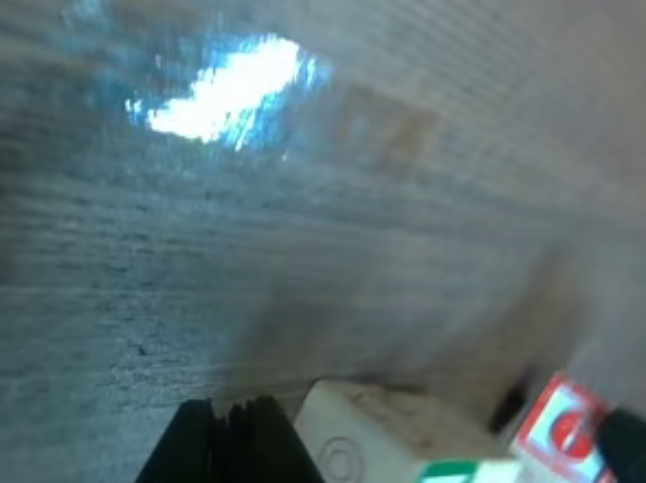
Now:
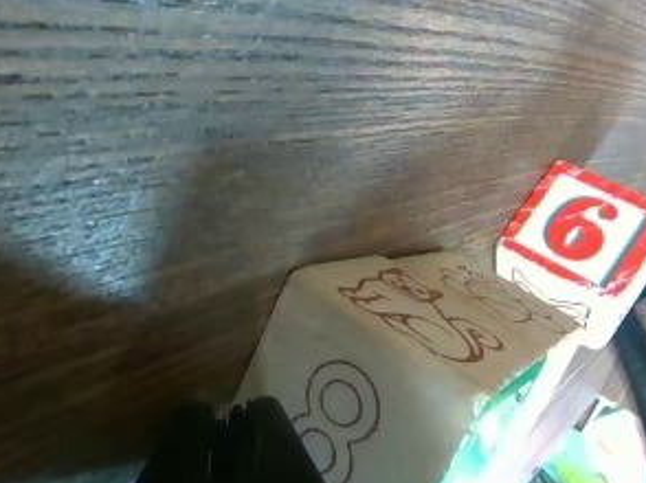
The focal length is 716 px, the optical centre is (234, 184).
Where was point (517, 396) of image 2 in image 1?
[454, 482]
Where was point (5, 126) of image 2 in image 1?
[193, 274]
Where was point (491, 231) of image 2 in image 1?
[472, 391]
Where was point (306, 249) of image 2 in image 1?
[328, 370]
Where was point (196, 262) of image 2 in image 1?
[263, 362]
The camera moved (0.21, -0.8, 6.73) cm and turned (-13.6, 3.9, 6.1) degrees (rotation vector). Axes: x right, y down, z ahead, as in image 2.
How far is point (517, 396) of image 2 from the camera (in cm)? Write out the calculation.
In image 1: (454, 482)
Lens distortion: small
Corrected for the turn = (454, 482) rotated by (13.6, -3.9, -6.1) degrees = (409, 274)
Parallax in y = 274 - 396 = -122 px
Pixels from centre = 274 - 184 = 90 px
Depth = (focal length · move down - pixels from centre · move ahead) / parallax = (716 · (-0.8) - 90 · 6.73) / (-122) = (-572.8 - 605.7) / (-122) = -1178.5 / (-122) = 9.7 cm
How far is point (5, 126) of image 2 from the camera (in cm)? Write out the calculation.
In image 1: (193, 274)
Lens distortion: small
Corrected for the turn = (193, 274) rotated by (13.6, -3.9, -6.1) degrees = (145, 110)
Parallax in x = 145 - 5 = 140 px
Pixels from centre = 145 - 234 = -89 px
Depth = (focal length · move right - pixels from centre · move ahead) / parallax = (716 · 0.21 - (-89) · 6.73) / 140 = (150.36 - (-598.97)) / 140 = 749.33 / 140 = 5.4 cm
